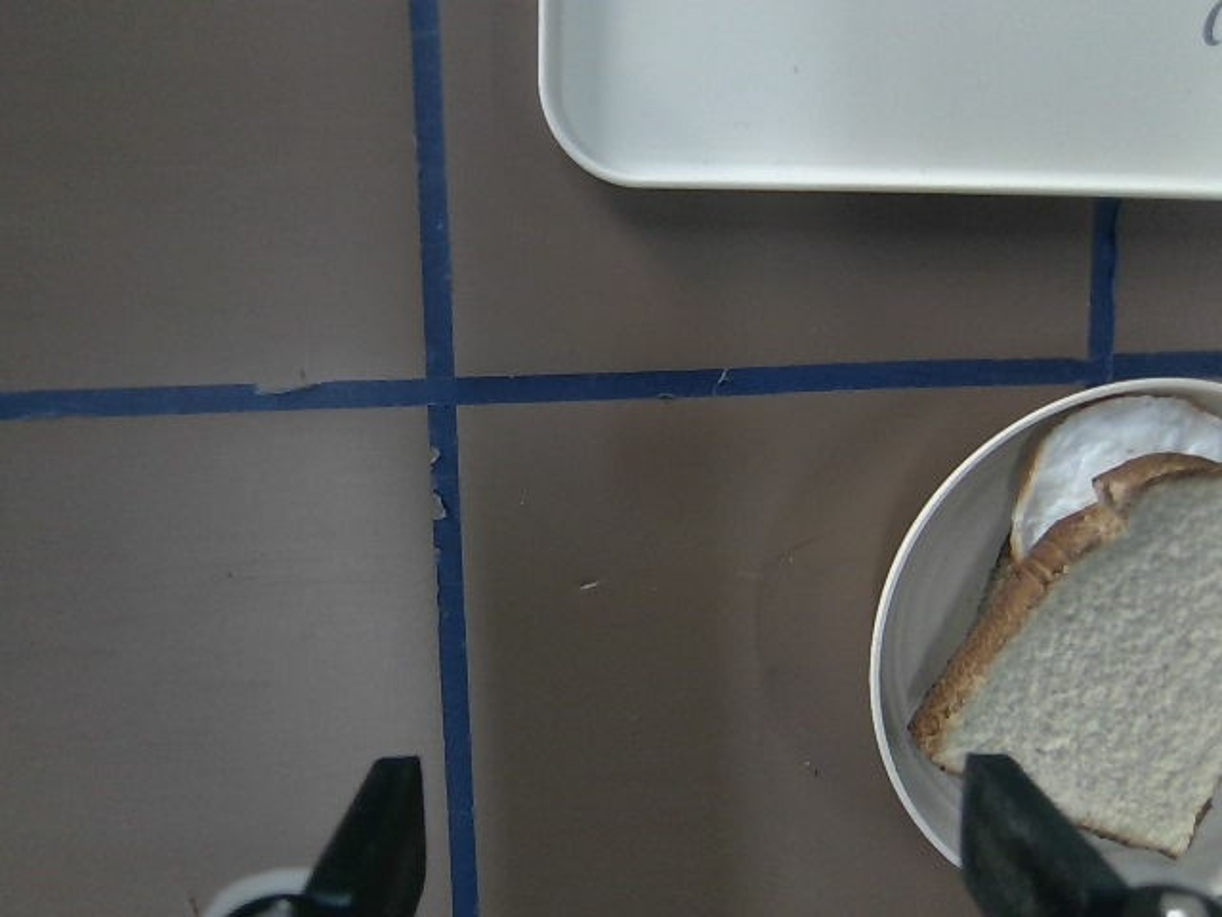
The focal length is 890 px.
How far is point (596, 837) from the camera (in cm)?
34.0
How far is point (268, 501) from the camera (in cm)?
31.5
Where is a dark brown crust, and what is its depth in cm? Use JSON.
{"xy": [1093, 526], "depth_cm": 28.5}
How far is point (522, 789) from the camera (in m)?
0.336
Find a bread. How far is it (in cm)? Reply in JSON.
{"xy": [1083, 673], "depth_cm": 30.1}
